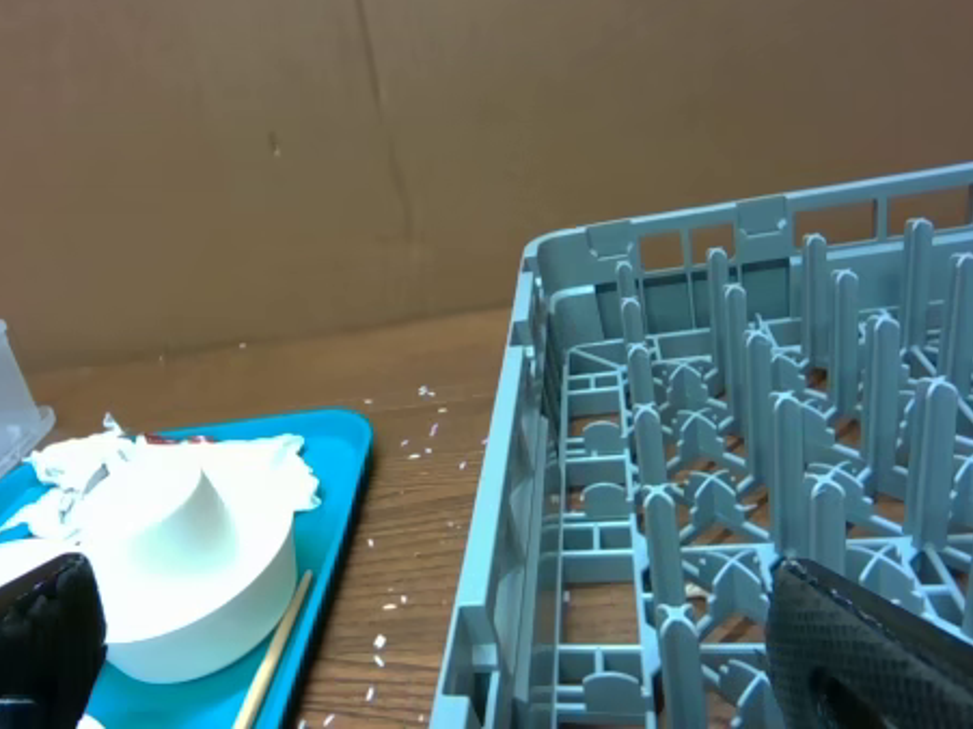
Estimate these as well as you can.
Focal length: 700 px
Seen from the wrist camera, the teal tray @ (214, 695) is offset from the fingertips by 10 centimetres to the left.
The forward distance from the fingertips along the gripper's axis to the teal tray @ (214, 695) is 15 centimetres.
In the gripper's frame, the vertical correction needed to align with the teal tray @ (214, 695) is 21 centimetres down.
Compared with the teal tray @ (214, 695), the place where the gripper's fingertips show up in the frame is higher.
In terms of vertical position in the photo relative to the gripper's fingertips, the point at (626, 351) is further up.
